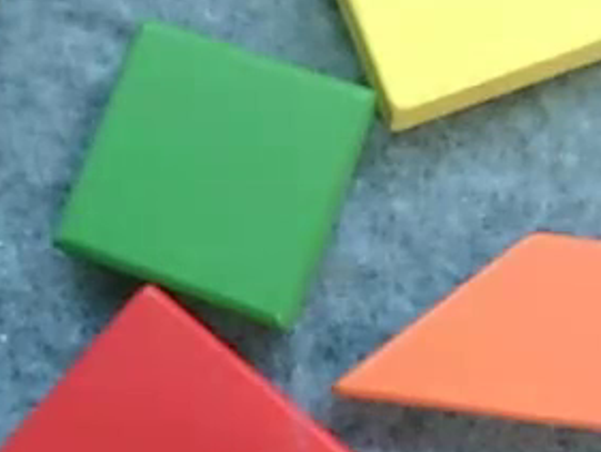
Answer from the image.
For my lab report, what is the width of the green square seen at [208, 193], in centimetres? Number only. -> 3.5
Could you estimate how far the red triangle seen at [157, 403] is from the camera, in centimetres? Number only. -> 12.9
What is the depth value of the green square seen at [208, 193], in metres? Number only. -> 0.132
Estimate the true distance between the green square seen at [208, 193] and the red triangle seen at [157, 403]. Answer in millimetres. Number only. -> 30
